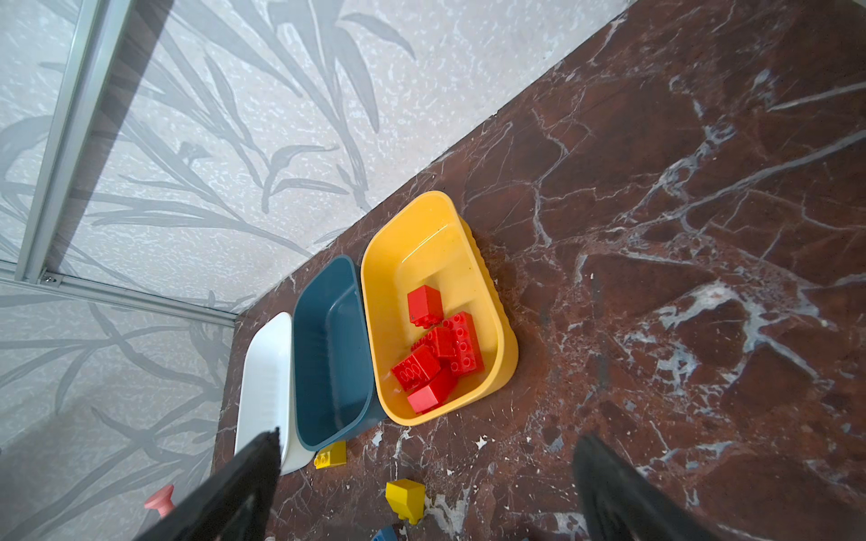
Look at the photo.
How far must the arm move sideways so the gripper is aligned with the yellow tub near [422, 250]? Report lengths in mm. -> right: 6
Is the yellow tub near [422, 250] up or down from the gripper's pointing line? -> down
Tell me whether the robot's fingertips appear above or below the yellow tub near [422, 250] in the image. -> below
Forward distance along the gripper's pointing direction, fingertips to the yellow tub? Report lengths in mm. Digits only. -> 357
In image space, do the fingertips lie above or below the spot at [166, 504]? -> above
